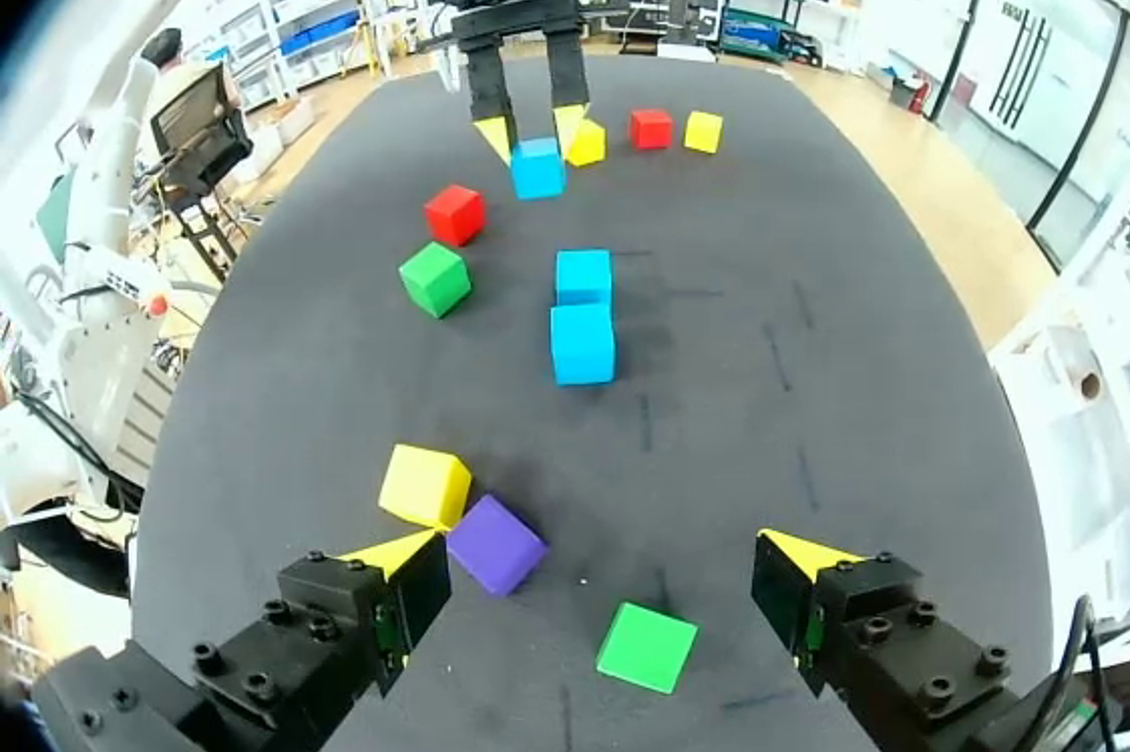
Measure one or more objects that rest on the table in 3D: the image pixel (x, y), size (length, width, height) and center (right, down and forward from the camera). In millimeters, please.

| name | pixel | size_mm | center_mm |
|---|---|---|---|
| green cube | [435, 278] | [33, 33, 29] | [-81, -57, 253] |

